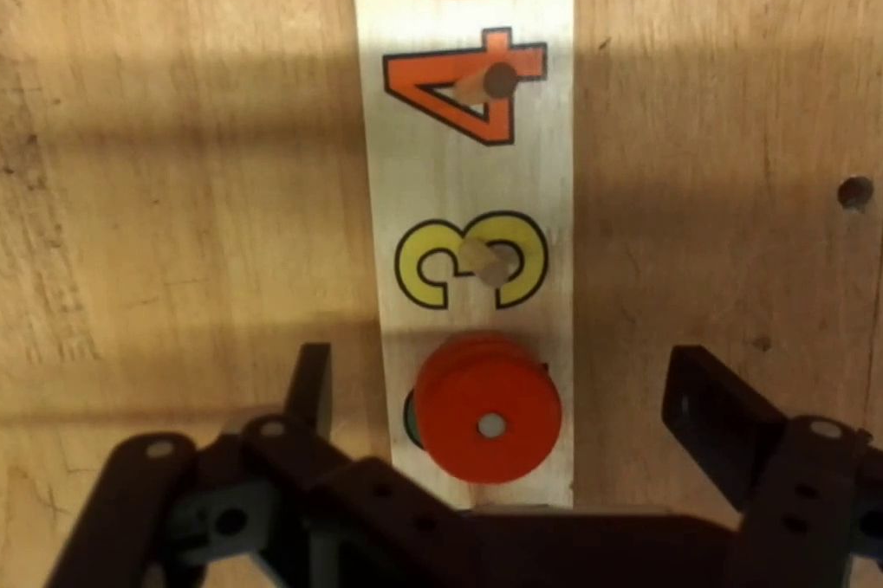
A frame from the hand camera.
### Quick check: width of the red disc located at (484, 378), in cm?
Maybe 3.8 cm.

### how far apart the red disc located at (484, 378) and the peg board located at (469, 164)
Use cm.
Straight line: 5.8 cm.

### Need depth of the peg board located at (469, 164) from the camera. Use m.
The camera is 0.174 m from the peg board located at (469, 164).

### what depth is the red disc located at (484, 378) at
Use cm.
I'd say 16.6 cm.

